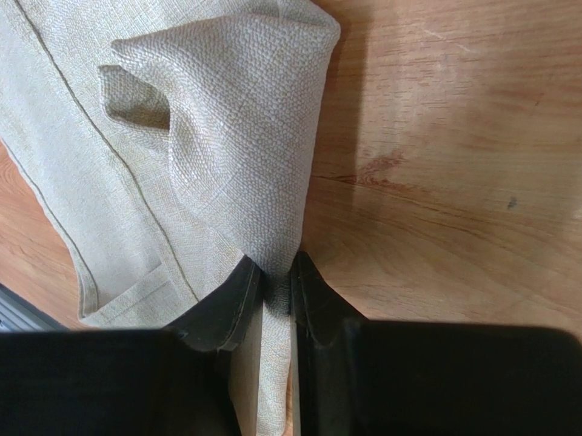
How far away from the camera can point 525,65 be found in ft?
0.284

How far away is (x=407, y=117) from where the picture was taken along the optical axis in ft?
0.348

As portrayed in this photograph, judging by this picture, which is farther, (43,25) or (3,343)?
(43,25)

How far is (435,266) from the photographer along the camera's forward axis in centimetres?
12.0

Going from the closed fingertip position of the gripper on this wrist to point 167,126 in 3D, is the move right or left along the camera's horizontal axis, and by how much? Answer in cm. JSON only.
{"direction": "left", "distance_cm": 4.5}

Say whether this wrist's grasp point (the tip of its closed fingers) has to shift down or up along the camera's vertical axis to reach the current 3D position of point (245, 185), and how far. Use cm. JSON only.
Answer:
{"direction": "up", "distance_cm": 2.7}

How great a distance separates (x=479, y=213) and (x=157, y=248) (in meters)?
0.159

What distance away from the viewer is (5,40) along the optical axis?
0.698ft

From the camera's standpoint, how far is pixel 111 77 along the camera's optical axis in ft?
0.514

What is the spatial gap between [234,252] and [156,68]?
79 mm

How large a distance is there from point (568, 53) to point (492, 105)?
17 mm

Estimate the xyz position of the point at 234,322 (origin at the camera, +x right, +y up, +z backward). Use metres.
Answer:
(-0.012, -0.022, -0.083)

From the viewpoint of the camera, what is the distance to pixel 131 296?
239mm

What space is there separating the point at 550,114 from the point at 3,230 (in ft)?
1.517

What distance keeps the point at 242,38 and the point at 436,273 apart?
3.50 inches

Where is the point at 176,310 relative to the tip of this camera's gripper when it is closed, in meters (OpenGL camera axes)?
(-0.059, -0.036, -0.071)

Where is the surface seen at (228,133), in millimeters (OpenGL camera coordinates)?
(-18, 25, -115)

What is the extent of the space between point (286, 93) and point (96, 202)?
0.537 feet

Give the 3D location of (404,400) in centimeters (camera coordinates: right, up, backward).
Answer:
(0.9, -1.4, -3.1)

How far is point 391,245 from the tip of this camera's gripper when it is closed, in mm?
46

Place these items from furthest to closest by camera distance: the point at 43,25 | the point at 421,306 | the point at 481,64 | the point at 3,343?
the point at 43,25 → the point at 421,306 → the point at 481,64 → the point at 3,343

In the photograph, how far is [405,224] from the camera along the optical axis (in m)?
0.120

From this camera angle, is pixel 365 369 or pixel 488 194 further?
pixel 488 194

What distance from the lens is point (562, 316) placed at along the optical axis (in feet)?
0.344

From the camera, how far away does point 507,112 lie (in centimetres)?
9.2

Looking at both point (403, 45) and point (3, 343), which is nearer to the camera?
point (3, 343)

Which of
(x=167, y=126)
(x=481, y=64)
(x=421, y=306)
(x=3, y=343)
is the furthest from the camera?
(x=167, y=126)
